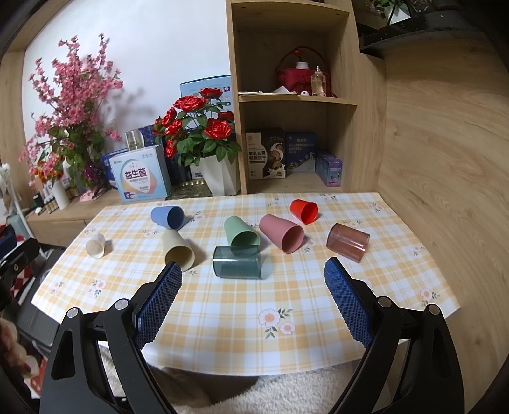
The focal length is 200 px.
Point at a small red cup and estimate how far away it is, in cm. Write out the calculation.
Location: (304, 210)
Edges: (289, 208), (317, 215)
Span in the image = √((317 − 289)² + (215 − 208)²) = 29 px
True span ≈ 8.6 cm
Depth = focal length × true span / span in the image = 200 × 8.6 / 29 = 59.3 cm
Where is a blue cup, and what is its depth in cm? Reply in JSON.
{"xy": [170, 217], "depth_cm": 54.9}
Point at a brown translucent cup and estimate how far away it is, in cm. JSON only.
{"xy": [345, 240], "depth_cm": 40.4}
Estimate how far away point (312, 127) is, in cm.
88.4
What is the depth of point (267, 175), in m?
0.897
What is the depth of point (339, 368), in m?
0.212
